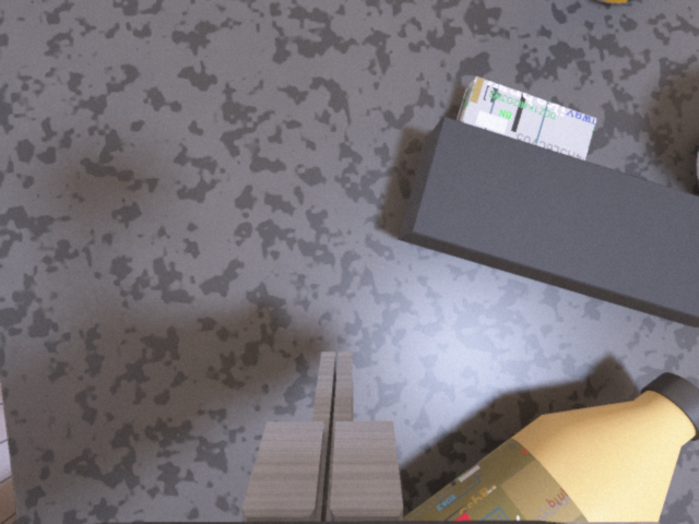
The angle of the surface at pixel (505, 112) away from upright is 90 deg.
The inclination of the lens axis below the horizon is 85 deg.
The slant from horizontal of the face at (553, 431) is 77 deg.
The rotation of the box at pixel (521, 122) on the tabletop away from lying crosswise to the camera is 18 deg.
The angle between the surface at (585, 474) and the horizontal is 37 deg.
